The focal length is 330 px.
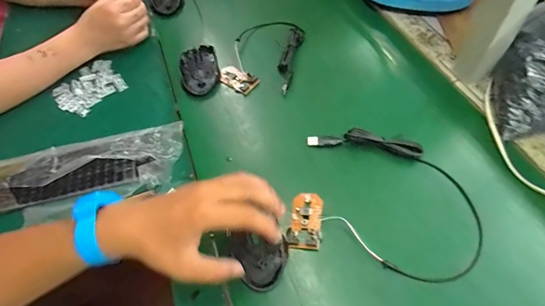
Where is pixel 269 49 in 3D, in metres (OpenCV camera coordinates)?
(-0.005, -0.191, 0.611)

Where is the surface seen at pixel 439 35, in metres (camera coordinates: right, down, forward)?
(0.283, -0.198, 0.561)

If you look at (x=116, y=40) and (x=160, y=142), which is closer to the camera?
(x=160, y=142)

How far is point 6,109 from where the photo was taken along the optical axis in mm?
550

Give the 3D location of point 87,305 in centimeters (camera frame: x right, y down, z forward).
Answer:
(-52.3, 43.2, 93.7)

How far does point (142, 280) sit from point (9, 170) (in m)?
0.671

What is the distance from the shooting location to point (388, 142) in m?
0.435

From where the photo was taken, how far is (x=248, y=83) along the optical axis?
0.527 metres

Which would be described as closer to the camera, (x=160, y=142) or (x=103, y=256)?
(x=103, y=256)

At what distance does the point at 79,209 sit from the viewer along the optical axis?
0.298 metres

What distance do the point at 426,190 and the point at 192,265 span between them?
0.974 feet

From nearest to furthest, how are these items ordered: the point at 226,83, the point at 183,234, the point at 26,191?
1. the point at 183,234
2. the point at 26,191
3. the point at 226,83

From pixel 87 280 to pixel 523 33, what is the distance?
1.112 m

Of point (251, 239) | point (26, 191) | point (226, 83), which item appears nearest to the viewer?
point (251, 239)

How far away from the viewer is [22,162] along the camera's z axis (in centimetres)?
46.0

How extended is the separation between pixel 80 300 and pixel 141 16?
80.5 cm

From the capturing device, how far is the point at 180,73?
22.03 inches

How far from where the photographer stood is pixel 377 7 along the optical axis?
2.037 ft

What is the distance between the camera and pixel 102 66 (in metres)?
0.577

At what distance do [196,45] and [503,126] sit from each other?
0.492 m

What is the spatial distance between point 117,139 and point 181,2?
1.189 ft

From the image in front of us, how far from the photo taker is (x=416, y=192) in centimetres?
42.2

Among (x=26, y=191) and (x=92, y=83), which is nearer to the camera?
(x=26, y=191)
